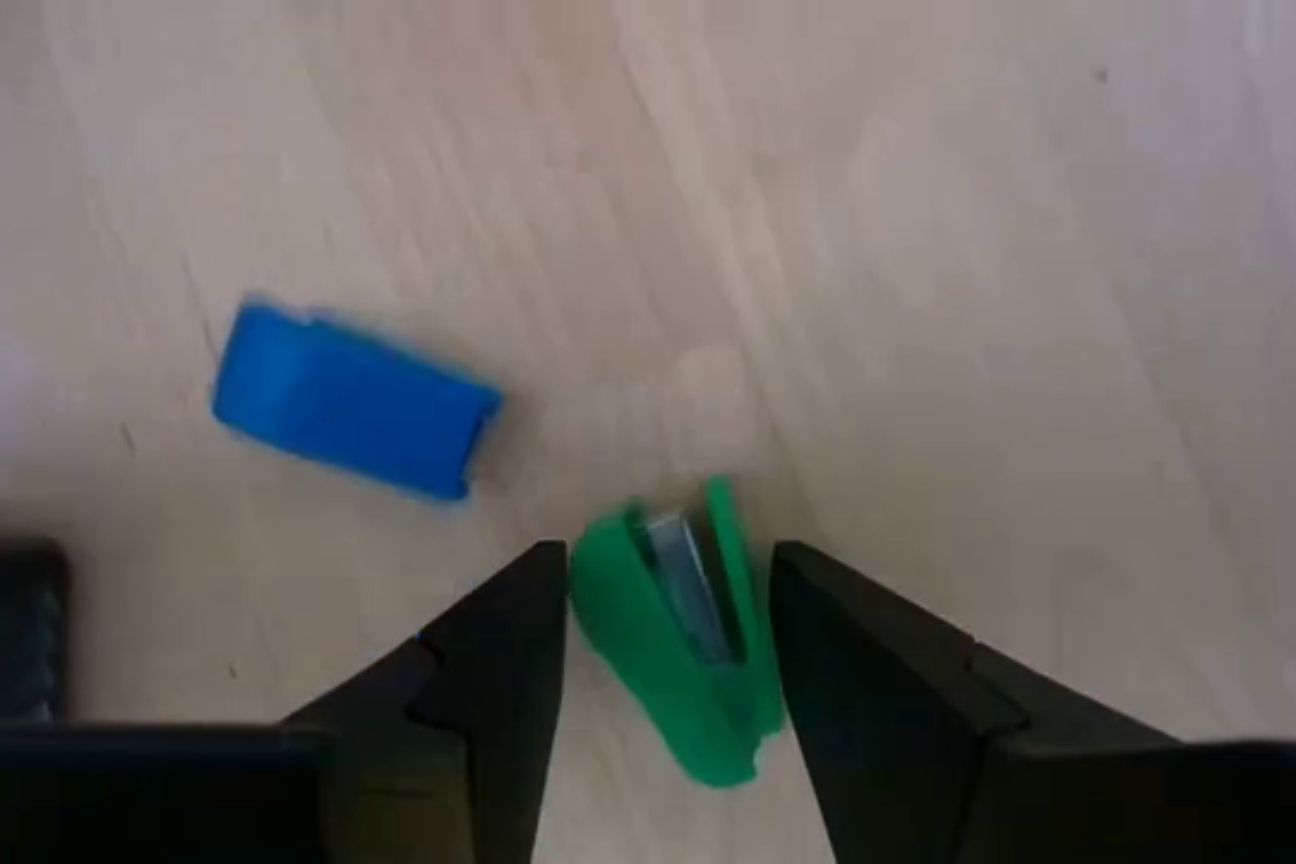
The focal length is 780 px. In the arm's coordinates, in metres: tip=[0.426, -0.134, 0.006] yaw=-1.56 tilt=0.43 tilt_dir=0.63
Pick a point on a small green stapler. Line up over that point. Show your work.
Small green stapler: at (675, 649)
Where the gripper would land: (668, 573)
Offset right in the picture ≈ 0.001 m
Offset up in the picture ≈ -0.011 m
Picture right, in the arm's axes = (cos(yaw), sin(yaw)) = (cos(-1.56), sin(-1.56)) = (0.011, -1.000)
Picture up, in the arm's axes = (-sin(yaw), cos(yaw)) = (1.000, 0.011)
Move = offset right · picture right + offset up · picture up = 0.001 · (0.011, -1.000) + (-0.011) · (1.000, 0.011) = (-0.011, -0.001) m
Goal = tip + move = (0.426, -0.134) + (-0.011, -0.001) = (0.415, -0.135) m
Length of the move = √((-0.011)² + (-0.001)²) = 0.011 m
Lined up already (within 0.02 m)? 0.011 < 0.02, so yes
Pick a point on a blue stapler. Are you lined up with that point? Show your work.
Blue stapler: at (354, 402)
Where the gripper would land: (668, 573)
Offset right in the picture ≈ -0.043 m
Offset up in the picture ≈ 0.024 m
Picture right, in the arm's axes = (cos(yaw), sin(yaw)) = (cos(-1.56), sin(-1.56)) = (0.011, -1.000)
Picture up, in the arm's axes = (-sin(yaw), cos(yaw)) = (1.000, 0.011)
Move = offset right · picture right + offset up · picture up = -0.043 · (0.011, -1.000) + 0.024 · (1.000, 0.011) = (0.024, 0.043) m
Goal = tip + move = (0.426, -0.134) + (0.024, 0.043) = (0.450, -0.091) m
Length of the move = √(0.024² + 0.043²) = 0.049 m
Lined up (within 0.02 m)? 0.049 ≥ 0.02, so no
